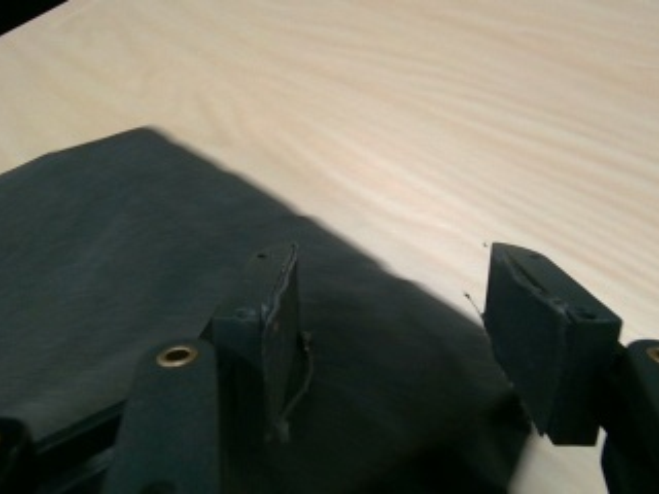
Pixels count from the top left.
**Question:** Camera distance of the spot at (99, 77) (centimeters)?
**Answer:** 33.8

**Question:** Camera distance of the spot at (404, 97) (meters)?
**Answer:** 0.269

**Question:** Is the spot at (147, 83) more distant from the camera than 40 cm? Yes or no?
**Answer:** No.

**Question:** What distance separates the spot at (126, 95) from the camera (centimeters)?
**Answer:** 31.9

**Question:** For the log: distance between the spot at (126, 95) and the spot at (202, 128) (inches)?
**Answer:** 3.1

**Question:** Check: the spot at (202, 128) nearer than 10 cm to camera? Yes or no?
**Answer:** No.

